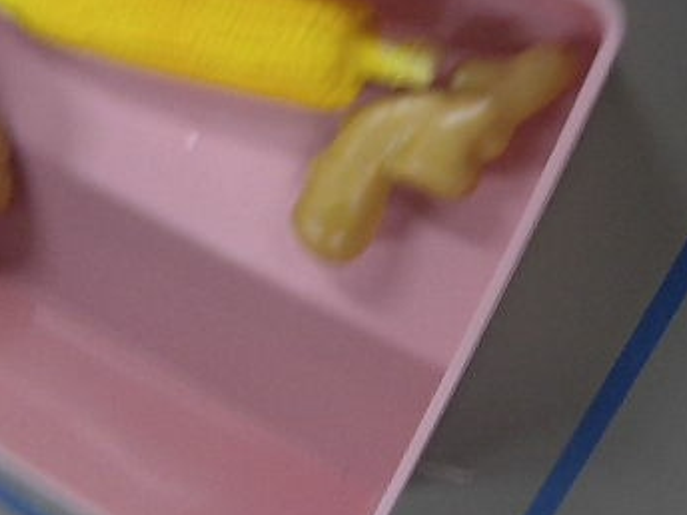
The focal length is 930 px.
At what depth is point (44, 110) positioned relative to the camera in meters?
0.43

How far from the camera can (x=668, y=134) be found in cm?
34.3

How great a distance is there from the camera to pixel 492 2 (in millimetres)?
354

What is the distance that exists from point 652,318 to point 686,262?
0.03m

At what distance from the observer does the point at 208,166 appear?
0.41 m

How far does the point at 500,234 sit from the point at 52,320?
0.21 m

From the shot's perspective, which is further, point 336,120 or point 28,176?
point 28,176

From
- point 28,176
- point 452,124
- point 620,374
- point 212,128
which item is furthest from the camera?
point 28,176

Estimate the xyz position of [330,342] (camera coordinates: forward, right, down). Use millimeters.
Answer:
(398, -5, 35)

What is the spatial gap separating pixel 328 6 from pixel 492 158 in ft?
0.28

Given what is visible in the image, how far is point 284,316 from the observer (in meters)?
0.40

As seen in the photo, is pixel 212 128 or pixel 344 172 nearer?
pixel 344 172

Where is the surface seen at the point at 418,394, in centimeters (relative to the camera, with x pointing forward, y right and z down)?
(38.8, 3.1, 5.6)

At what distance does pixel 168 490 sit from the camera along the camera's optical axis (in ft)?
1.18

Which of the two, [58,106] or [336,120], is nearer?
[336,120]

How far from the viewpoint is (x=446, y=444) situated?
394 millimetres

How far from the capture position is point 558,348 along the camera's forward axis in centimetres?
37.1

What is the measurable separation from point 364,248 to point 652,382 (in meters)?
0.12

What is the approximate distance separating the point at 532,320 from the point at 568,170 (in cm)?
6.3

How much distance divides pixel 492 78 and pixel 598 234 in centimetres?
7.7

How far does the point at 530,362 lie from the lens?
376 millimetres

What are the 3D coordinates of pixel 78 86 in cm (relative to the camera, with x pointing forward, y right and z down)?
(42.7, -11.8, -7.7)

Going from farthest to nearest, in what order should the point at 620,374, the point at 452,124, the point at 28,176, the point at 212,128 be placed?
the point at 28,176 > the point at 212,128 > the point at 620,374 > the point at 452,124
